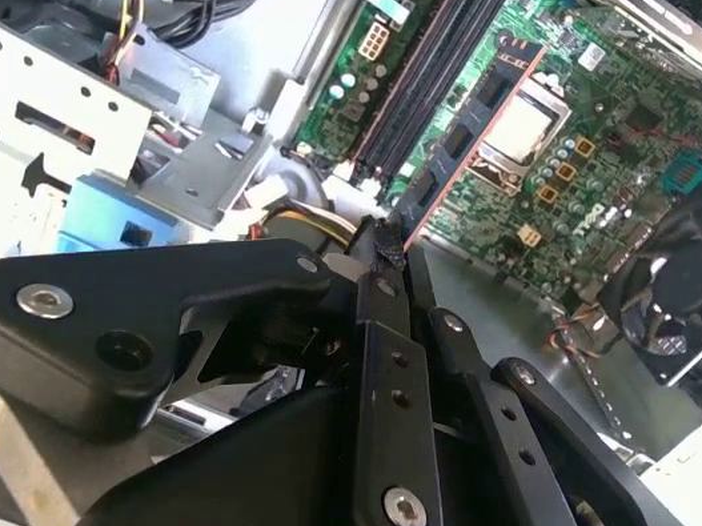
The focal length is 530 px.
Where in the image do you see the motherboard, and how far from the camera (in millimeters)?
(610, 92), 326 millimeters

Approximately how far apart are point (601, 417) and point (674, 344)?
57 mm

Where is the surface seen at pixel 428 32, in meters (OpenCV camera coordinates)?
(0.044, -0.131, 0.303)

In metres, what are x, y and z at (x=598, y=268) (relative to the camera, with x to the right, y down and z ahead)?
(0.182, 0.004, 0.380)

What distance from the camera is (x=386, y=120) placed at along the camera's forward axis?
1.080ft

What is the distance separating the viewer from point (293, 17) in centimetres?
32.8

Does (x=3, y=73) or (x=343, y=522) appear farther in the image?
(x=3, y=73)

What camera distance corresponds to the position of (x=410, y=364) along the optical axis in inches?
3.65

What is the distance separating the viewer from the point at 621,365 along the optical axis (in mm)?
316

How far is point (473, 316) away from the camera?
0.310m

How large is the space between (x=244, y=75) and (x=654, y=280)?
280 mm

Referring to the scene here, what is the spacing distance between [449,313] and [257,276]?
0.168ft

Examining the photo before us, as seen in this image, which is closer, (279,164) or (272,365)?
(272,365)

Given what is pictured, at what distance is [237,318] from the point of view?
0.097 metres

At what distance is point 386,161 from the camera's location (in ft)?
1.122

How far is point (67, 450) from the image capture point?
0.064m

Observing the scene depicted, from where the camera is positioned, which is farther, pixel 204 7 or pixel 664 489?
pixel 204 7

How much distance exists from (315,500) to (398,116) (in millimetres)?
290
